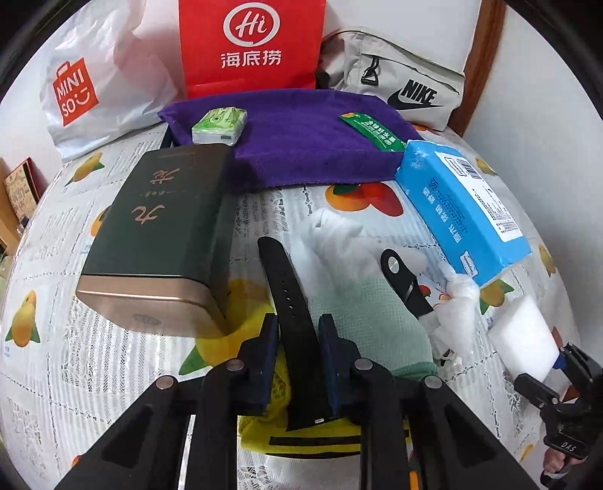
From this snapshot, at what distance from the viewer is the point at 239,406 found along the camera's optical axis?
6.3cm

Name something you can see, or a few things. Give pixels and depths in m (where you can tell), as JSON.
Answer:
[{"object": "grey Nike pouch", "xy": [399, 83], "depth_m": 0.303}, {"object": "yellow mesh pouch", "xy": [301, 437]}, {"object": "white Miniso bag", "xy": [94, 87]}, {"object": "black watch strap", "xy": [290, 301], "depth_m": 0.134}, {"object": "red paper bag", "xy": [251, 46]}, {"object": "purple towel", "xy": [301, 143], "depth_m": 0.255}]

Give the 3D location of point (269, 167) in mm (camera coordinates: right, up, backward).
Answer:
(-24, 79, -183)

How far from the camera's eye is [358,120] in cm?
29.5

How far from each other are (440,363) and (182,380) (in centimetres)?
17.6

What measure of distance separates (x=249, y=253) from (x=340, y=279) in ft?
0.25

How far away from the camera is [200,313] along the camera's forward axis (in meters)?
0.10

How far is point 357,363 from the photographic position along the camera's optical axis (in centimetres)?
7.9

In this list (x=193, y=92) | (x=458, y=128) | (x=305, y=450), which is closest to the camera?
(x=305, y=450)

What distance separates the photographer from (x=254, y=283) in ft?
0.52

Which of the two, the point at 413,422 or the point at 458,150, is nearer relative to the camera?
the point at 413,422

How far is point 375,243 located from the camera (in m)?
0.14

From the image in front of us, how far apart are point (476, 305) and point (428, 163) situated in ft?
0.47

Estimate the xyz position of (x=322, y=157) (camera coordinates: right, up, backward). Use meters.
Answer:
(0.022, 0.093, -0.191)

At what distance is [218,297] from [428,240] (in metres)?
0.19

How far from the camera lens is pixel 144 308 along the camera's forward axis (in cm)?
9.0

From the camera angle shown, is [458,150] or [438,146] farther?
[458,150]

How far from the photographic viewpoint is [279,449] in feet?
0.29
